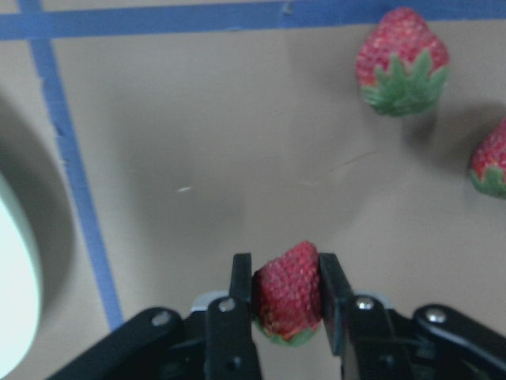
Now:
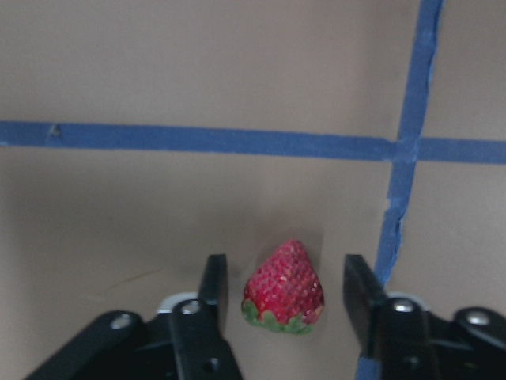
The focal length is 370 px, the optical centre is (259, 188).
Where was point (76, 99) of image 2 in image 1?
out of view
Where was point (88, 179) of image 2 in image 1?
[316, 59]
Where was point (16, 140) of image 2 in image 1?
[250, 23]
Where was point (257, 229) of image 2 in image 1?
[477, 101]
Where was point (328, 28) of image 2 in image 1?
out of view
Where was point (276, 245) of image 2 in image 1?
[494, 116]
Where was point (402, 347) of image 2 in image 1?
on the gripper
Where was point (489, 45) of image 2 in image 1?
out of view
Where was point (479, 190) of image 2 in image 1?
out of view
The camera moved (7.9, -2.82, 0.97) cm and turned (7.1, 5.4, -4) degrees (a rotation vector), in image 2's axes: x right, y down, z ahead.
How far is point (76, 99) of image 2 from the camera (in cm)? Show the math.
Match in image 1: out of view, so can't triangulate
Estimated depth ≈ 13.8 cm
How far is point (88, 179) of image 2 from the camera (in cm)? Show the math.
Match in image 1: (316, 59)
Lens distortion: small
With the camera's turn undone = (316, 59) rotated by (-7.1, -5.4, 4) degrees = (286, 112)
Shift in x = 286 − 88 = 198 px
Pixels from centre = 286 − 259 = 27 px
Depth = (focal length × move right − pixels from centre × move ahead) / shift = (370 × 7.9 − 27 × 0.97) / 198 = (2923 − 26.19) / 198 = 2896.81 / 198 = 14.6 cm
